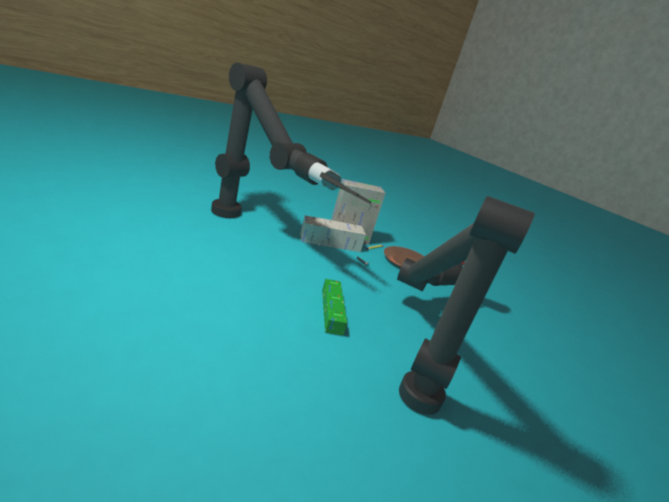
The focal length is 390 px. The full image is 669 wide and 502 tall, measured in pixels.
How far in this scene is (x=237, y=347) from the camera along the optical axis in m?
0.80

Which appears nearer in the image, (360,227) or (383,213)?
(360,227)

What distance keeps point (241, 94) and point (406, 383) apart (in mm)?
936

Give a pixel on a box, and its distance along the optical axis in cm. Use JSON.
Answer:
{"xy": [334, 307], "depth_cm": 95.1}

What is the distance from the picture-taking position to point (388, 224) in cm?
170.8

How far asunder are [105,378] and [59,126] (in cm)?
158.8

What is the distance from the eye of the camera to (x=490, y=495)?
644mm

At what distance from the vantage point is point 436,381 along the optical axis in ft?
2.43

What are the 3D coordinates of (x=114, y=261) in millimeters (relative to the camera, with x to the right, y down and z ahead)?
(-536, 25, 958)

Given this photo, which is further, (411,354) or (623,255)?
(623,255)

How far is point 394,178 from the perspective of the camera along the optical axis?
2.53 meters

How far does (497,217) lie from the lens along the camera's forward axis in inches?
23.37

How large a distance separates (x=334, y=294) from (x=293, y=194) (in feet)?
2.77

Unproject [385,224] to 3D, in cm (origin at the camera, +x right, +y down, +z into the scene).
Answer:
(22.2, -11.4, 170.0)

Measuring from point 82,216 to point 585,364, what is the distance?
1.47 metres

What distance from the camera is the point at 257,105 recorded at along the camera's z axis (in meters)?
1.16

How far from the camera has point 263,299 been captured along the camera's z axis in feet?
3.19

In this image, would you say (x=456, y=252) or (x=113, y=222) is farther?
(x=113, y=222)
